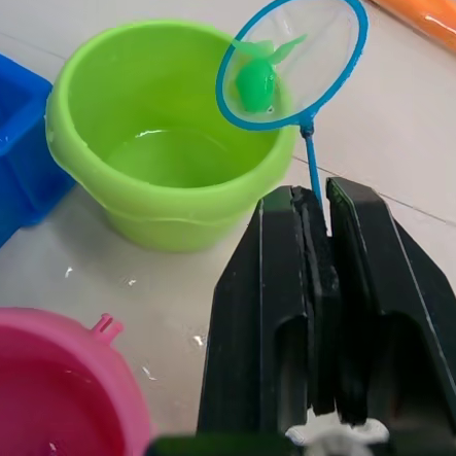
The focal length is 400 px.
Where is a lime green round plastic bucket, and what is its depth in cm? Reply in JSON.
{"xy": [138, 129], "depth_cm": 25.7}
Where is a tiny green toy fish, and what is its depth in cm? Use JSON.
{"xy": [256, 77], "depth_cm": 18.5}
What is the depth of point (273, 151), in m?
0.199
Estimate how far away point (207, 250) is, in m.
0.251
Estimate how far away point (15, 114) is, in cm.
18.9
